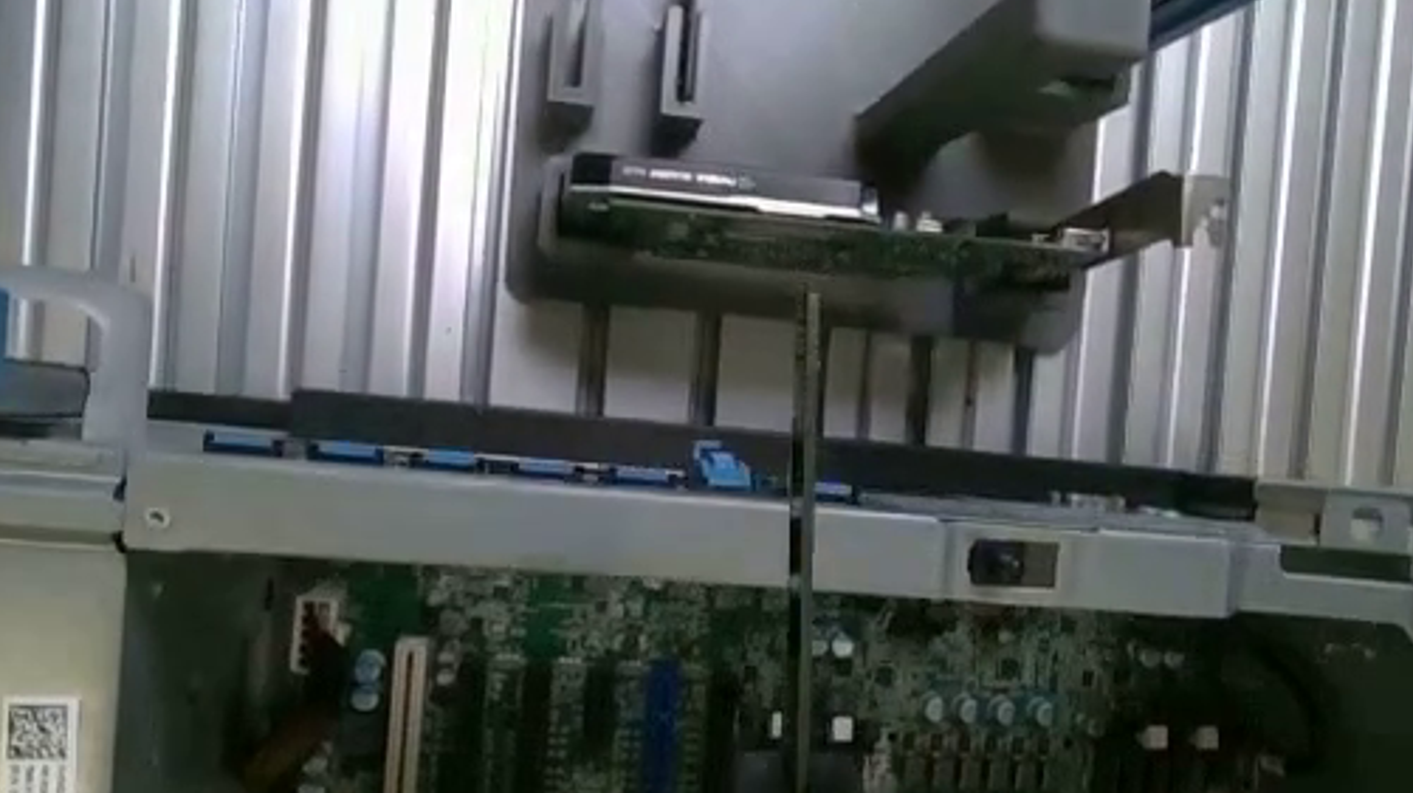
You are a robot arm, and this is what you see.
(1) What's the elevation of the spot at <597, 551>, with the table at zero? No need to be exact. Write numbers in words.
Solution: one hundred sixty-nine millimetres
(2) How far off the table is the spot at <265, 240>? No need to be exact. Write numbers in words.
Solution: zero millimetres
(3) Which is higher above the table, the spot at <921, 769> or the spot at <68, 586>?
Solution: the spot at <68, 586>
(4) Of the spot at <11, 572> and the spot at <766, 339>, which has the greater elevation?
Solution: the spot at <11, 572>
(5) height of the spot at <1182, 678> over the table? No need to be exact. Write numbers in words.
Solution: twenty millimetres
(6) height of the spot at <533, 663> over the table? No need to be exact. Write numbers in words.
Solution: twenty millimetres
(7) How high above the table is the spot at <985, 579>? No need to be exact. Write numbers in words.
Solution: one hundred sixty-eight millimetres
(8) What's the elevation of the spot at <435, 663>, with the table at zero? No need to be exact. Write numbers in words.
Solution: seventeen millimetres
